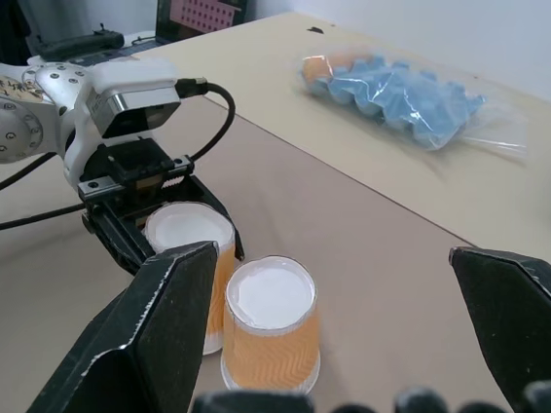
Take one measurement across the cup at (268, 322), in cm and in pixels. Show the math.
Real span ≈ 5.6 cm
Edges: (224, 320), (319, 326)
Span in pixels = √((319 − 224)² + (326 − 320)²) = 95 px
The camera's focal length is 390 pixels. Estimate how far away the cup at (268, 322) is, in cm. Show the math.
Depth = focal length × real span / span in pixels = 390 × 5.6 / 95 = 23.0 cm
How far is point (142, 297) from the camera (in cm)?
6.5
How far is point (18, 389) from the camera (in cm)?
24.1
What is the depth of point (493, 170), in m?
0.469
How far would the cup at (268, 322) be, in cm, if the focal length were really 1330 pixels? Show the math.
Depth = focal length × real span / span in pixels = 1330 × 5.6 / 95 = 78.4 cm
